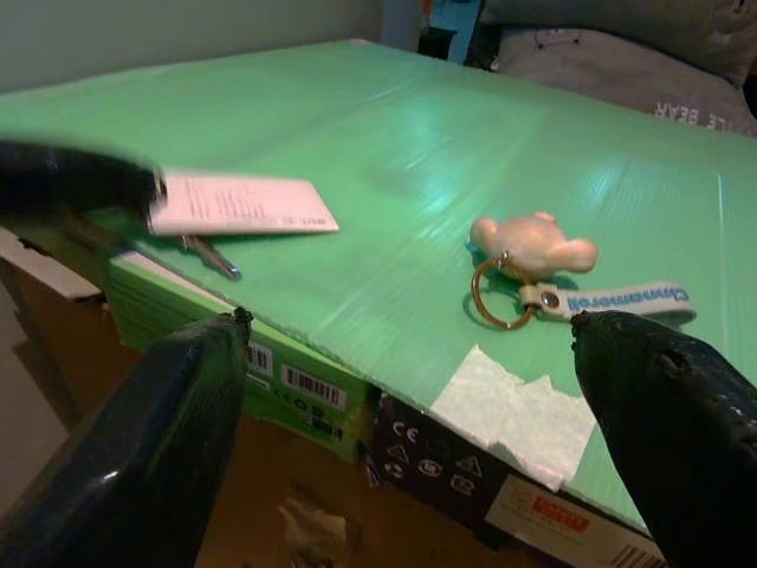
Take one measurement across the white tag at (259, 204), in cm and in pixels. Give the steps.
Actual span ≈ 8.1 cm
Edge pixels: (155, 204), (324, 204)
Span in the image = 324 - 155 = 169 px
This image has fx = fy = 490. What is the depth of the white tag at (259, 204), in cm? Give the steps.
Distance from the camera = focal length × actual span / span in the image = 490 × 8.1 / 169 = 23.5 cm
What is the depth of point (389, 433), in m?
0.175
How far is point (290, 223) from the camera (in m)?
0.235
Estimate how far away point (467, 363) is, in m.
0.178
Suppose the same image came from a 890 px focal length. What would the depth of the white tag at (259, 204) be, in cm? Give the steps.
Distance from the camera = focal length × actual span / span in the image = 890 × 8.1 / 169 = 42.7 cm
